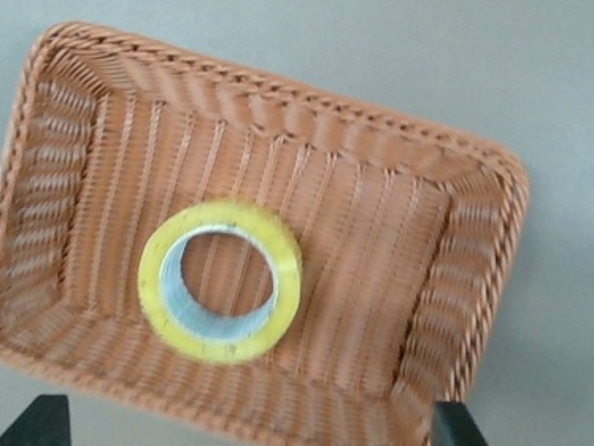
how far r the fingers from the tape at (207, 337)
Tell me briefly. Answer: 0.272 meters away.
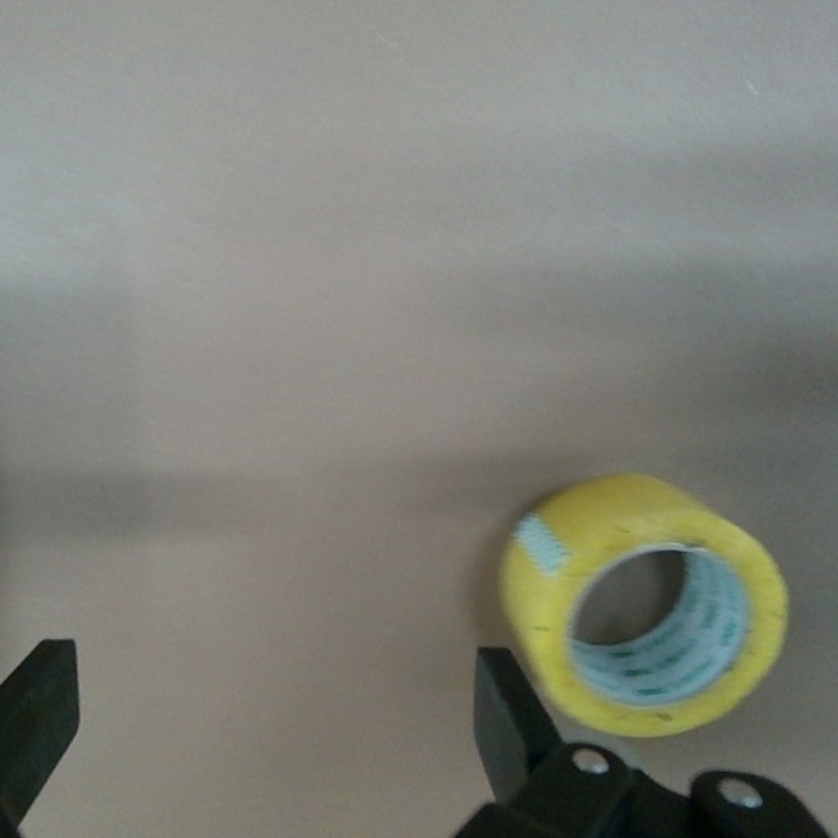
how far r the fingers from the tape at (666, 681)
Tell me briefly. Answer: 0.236 meters away.
